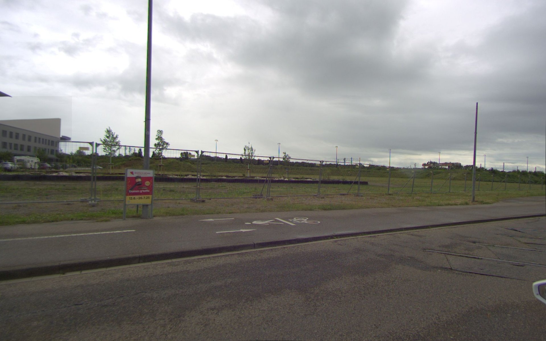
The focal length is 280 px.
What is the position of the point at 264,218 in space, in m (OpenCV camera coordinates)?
(-0.30, 1.25, 7.93)

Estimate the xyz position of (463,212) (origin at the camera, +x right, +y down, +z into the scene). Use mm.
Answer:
(7332, 1491, 10907)

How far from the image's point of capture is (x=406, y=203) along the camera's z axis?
42.8 ft

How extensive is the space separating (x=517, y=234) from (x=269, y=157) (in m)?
9.07

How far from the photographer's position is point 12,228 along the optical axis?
5878 mm

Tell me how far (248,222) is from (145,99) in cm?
407

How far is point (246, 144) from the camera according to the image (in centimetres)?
4361

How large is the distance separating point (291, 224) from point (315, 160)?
8.10 m

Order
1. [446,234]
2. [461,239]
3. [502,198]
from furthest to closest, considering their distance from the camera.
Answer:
1. [502,198]
2. [446,234]
3. [461,239]

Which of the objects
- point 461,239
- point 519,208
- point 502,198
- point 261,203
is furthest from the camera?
point 502,198

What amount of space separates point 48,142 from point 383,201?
13.3m

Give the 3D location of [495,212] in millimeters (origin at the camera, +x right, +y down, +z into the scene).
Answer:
(8842, 1529, 11226)

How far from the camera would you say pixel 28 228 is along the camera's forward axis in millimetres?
5915

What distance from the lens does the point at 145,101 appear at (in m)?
7.20

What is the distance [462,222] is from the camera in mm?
8962

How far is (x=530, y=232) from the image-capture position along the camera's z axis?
7.77 meters

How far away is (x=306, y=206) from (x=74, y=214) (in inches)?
275

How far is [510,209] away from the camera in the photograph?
1248 centimetres

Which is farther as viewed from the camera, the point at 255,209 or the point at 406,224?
the point at 255,209

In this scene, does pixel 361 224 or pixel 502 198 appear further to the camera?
pixel 502 198

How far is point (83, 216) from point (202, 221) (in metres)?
2.96

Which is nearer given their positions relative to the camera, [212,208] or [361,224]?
[361,224]

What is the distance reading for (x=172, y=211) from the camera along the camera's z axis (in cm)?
830
